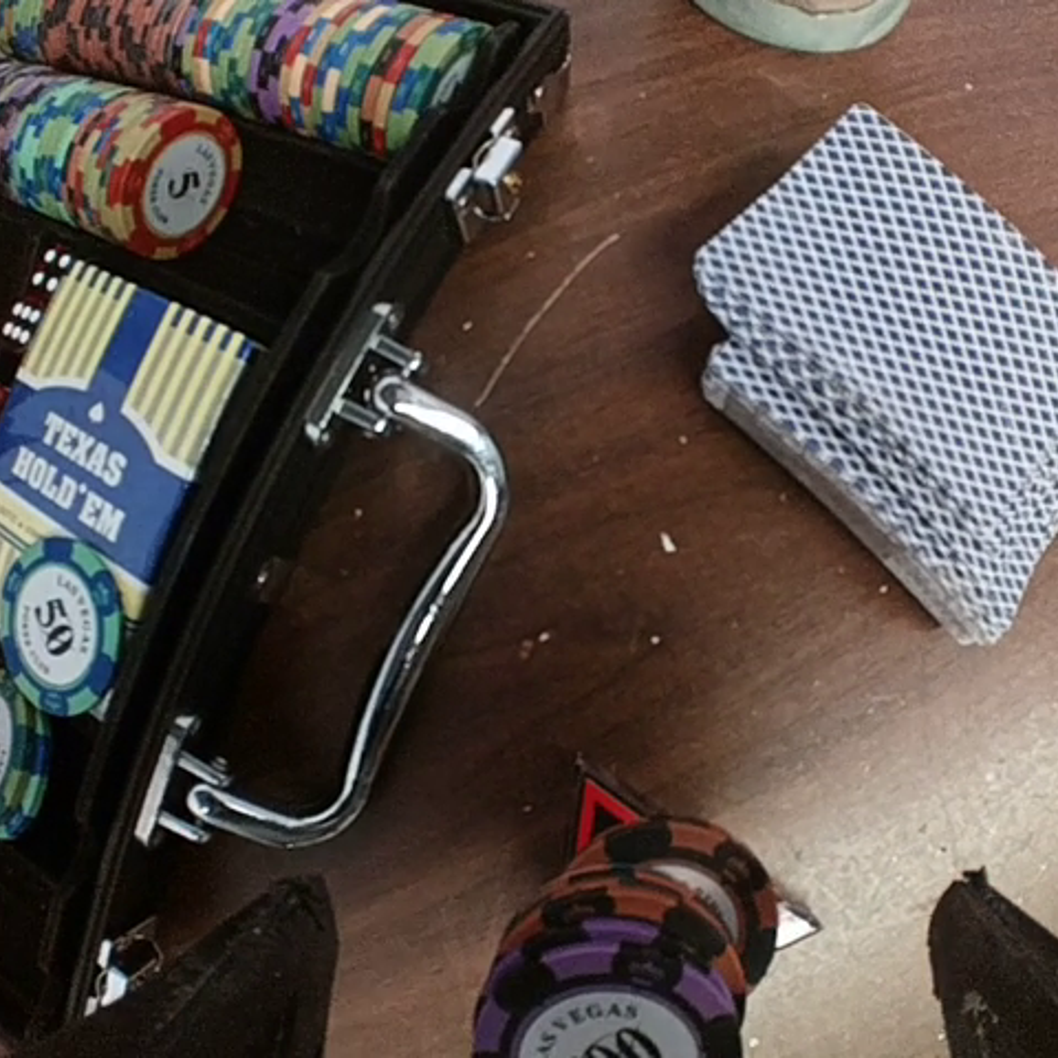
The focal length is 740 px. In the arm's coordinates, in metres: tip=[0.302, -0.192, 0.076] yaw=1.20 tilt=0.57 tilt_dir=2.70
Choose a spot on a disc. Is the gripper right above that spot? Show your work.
Disc: pixel (62, 611)
Spot straight below the gripper: (630, 923)
Error right in the image ≈ -0.123 m
Error up in the image ≈ 0.044 m
Image right, in the arm's axes = (cos(yaw), sin(yaw)) = (cos(1.20), sin(1.20)) = (0.362, 0.932)
Image up, in the arm's axes = (-sin(yaw), cos(yaw)) = (-0.932, 0.362)
Move = error right * image right + error up * image up = -0.123 * (0.362, 0.932) + 0.044 * (-0.932, 0.362) = (-0.086, -0.099) m
New position = tip + move = (0.302, -0.192) + (-0.086, -0.099) = (0.216, -0.291) m
Length of the move = sqrt((-0.086)^2 + (-0.099)^2) = 0.131 m
Lined up (within 0.02 m)? 0.131 >= 0.02, so no
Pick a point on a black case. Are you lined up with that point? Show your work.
Black case: pixel (331, 281)
Spot straight below the gripper: (630, 923)
Error right in the image ≈ -0.056 m
Error up in the image ≈ 0.109 m
Image right, in the arm's axes = (cos(yaw), sin(yaw)) = (cos(1.20), sin(1.20)) = (0.362, 0.932)
Image up, in the arm's axes = (-sin(yaw), cos(yaw)) = (-0.932, 0.362)
Move = error right * image right + error up * image up = -0.056 * (0.362, 0.932) + 0.109 * (-0.932, 0.362) = (-0.122, -0.013) m
New position = tip + move = (0.302, -0.192) + (-0.122, -0.013) = (0.180, -0.205) m
Length of the move = sqrt((-0.122)^2 + (-0.013)^2) = 0.123 m
Lined up (within 0.02 m)? 0.123 >= 0.02, so no
